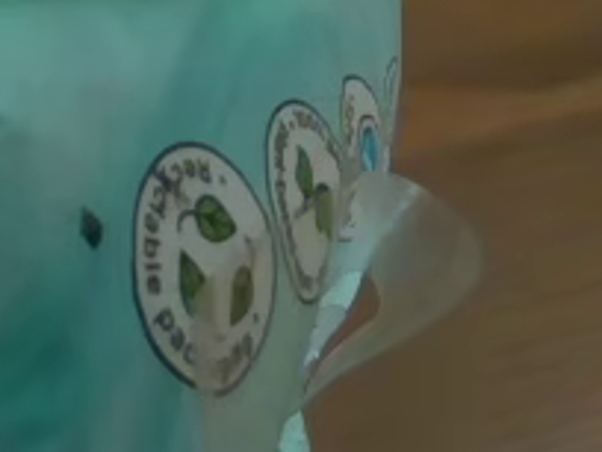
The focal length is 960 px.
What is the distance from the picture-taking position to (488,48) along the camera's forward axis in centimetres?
20.7

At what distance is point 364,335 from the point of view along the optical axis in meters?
0.221

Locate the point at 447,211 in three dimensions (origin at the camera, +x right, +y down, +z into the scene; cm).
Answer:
(3.0, -0.3, 21.8)

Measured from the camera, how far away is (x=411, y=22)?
0.197m

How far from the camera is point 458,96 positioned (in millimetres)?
208

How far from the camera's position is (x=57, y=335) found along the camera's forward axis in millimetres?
60

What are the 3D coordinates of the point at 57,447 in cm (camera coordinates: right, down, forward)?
(-1.6, 1.4, 6.0)

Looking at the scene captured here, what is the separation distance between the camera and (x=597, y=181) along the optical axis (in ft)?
0.765

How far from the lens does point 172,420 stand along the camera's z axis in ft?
0.209

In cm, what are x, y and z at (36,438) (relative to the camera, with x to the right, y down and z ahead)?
(-1.7, 1.4, 6.0)

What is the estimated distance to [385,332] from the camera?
0.224 m

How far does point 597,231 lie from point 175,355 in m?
0.190

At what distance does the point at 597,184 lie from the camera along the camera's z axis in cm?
23.4
